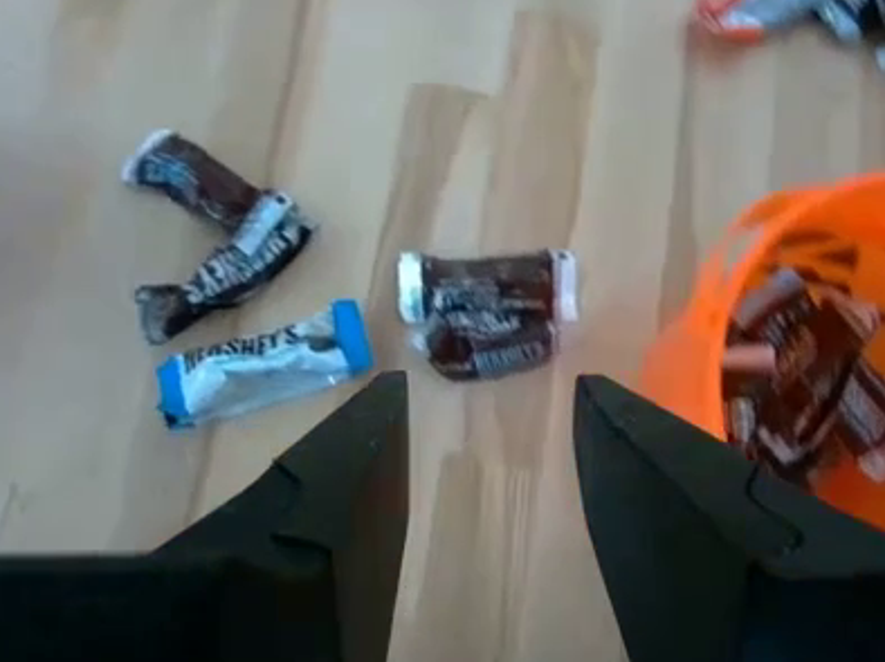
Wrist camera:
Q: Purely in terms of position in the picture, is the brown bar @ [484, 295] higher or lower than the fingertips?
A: Higher
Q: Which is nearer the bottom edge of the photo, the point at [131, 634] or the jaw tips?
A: The point at [131, 634]
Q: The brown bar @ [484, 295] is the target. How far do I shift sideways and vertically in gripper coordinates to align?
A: 1.3 cm to the right, then 5.9 cm down
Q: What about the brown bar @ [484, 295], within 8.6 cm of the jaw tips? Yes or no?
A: No
